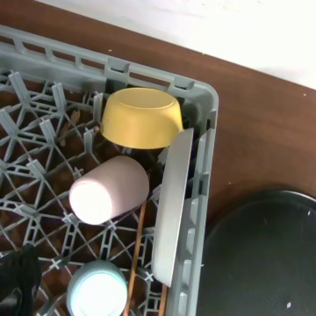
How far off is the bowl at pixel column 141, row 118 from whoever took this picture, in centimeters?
36.4
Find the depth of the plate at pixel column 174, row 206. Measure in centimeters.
27.2
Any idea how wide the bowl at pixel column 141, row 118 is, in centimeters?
10.6
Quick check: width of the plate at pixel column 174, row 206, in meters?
0.025
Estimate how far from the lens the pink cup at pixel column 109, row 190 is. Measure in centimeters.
33.1
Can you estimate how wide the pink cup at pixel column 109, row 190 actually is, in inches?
2.6
